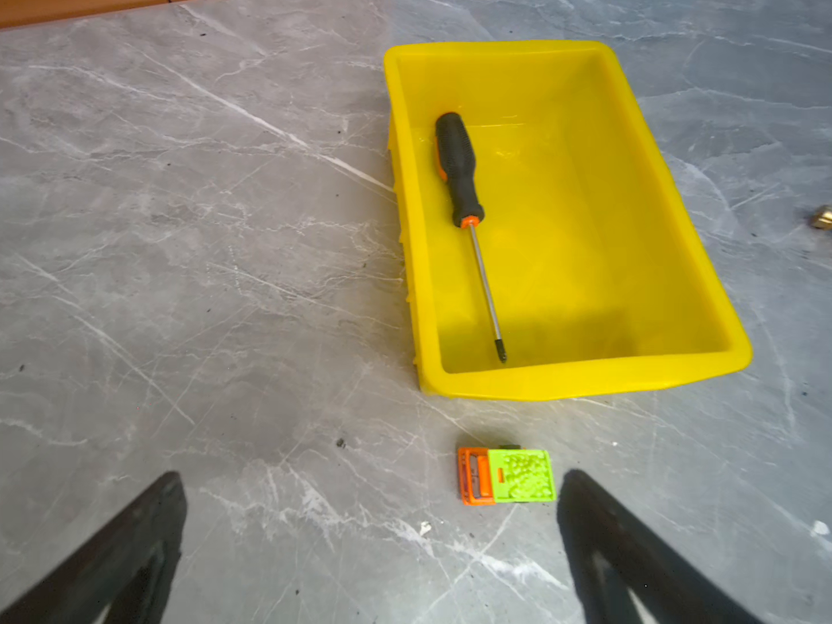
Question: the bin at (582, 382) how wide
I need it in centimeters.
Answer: Roughly 18.0cm.

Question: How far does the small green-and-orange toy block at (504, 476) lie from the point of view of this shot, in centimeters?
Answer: Maybe 21.8cm.

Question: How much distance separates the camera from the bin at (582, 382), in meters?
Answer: Approximately 0.195m.

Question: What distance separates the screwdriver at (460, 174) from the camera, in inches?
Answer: That's 12.0in.

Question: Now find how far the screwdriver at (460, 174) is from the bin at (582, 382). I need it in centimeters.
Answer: It comes to 17.1cm.

